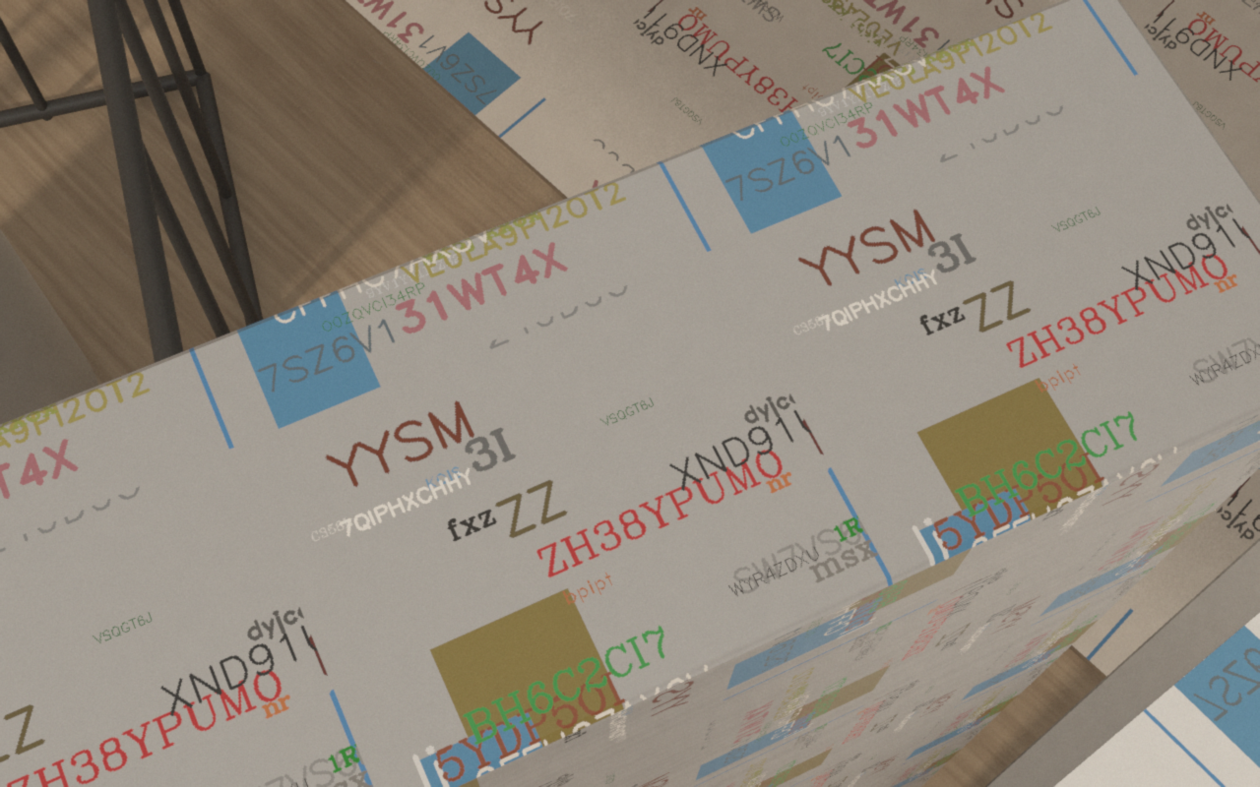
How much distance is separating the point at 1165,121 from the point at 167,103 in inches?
9.92

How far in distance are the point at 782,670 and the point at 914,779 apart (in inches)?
9.24

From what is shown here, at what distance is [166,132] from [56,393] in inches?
3.57

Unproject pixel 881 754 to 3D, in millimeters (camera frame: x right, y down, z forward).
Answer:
(49, 70, 325)

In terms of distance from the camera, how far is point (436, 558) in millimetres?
177

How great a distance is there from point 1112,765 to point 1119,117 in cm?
18.3

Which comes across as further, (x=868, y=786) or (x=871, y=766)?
(x=868, y=786)

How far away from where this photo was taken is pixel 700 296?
19.0 cm

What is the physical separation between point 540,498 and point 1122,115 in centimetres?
8.4

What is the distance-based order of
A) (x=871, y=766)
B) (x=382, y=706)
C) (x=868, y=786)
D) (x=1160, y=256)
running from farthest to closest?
(x=868, y=786)
(x=871, y=766)
(x=1160, y=256)
(x=382, y=706)

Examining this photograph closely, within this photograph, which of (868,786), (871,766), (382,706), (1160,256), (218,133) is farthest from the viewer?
(218,133)

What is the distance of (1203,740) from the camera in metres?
0.322

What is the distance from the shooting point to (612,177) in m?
1.418

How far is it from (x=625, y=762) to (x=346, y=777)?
1.72 inches

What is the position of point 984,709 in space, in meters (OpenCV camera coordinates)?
(0.072, 0.064, 0.339)

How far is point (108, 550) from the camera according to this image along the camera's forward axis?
6.95 inches

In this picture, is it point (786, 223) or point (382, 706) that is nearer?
point (382, 706)

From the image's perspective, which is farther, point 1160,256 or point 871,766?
point 871,766

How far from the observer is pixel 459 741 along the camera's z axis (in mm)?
170

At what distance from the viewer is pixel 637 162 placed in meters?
1.424

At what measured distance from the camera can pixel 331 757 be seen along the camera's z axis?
16.9 cm

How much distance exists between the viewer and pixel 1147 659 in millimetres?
324

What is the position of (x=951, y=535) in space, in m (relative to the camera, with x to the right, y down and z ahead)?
(0.034, 0.015, 0.180)
